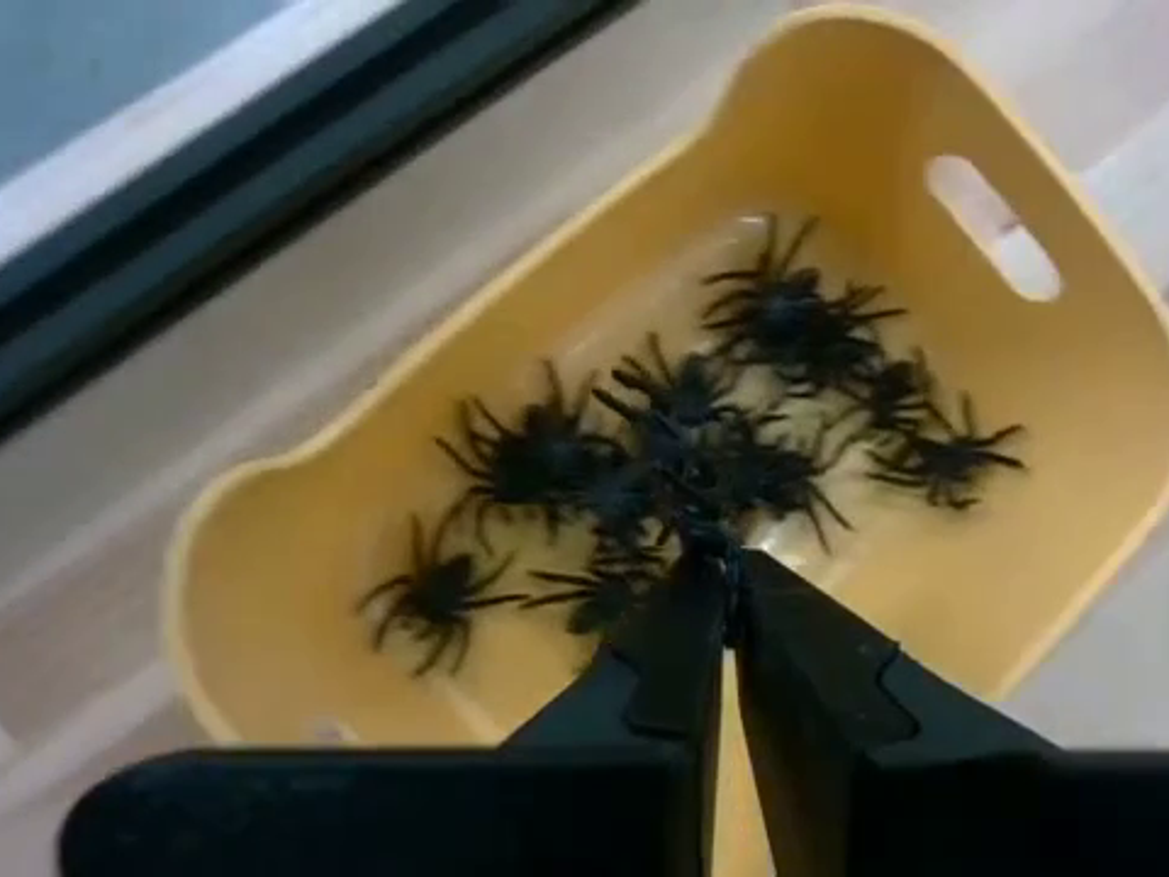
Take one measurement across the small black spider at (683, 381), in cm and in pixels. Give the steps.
True size ≈ 1.5 cm
Edges: (665, 413), (700, 354)
Apparent size = sqrt((700 - 665)^2 + (413 - 354)^2) = 69 px
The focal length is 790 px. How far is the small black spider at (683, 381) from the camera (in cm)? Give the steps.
Depth = focal length * true size / apparent size = 790 * 1.5 / 69 = 17.2 cm
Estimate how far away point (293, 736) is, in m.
0.12
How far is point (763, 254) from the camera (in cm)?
17.5
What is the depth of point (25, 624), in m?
0.16
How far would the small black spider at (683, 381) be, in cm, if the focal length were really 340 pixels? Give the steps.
Depth = focal length * true size / apparent size = 340 * 1.5 / 69 = 7.4 cm
